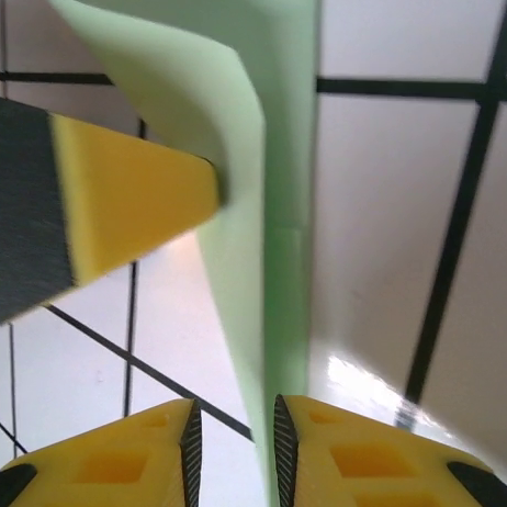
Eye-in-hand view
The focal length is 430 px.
estimated depth of the green paper near (213, 68) (centimeters):
12.0
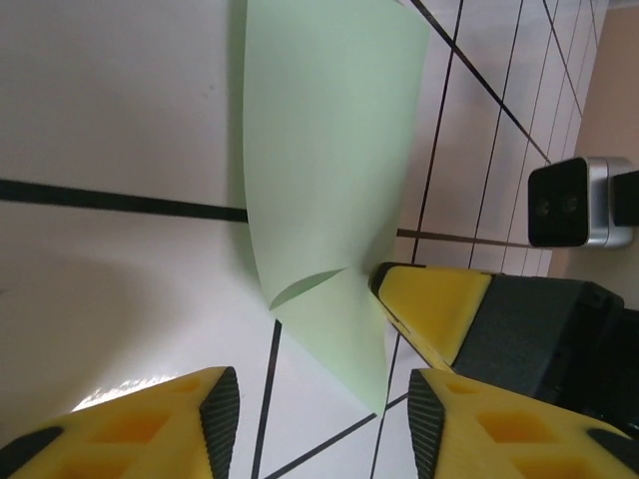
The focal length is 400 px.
estimated depth of the paper near (333, 65) (centimeters):
13.6
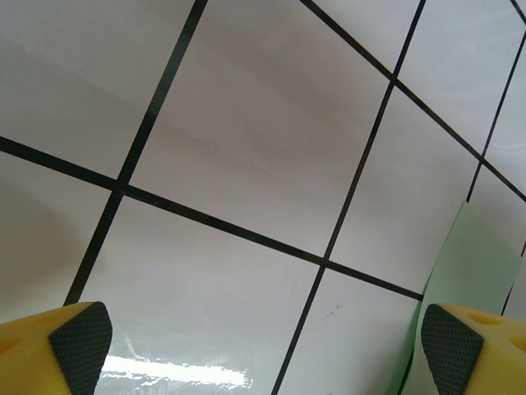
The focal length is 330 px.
estimated depth of the paper near (475, 271) (centimeters):
23.0
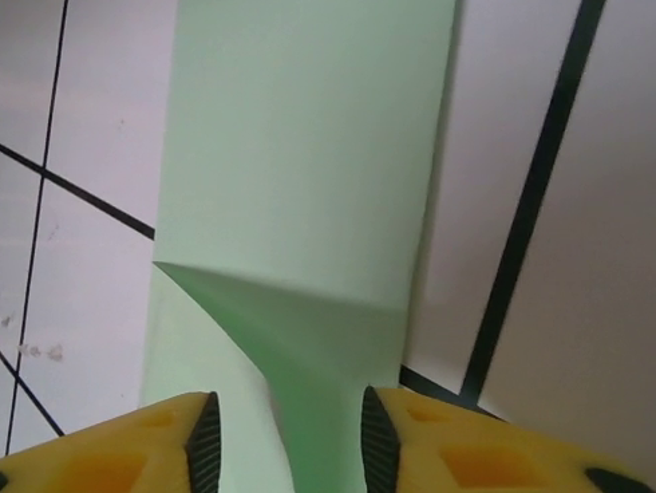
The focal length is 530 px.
estimated depth of the green paper near (315, 16) (centimeters):
12.7
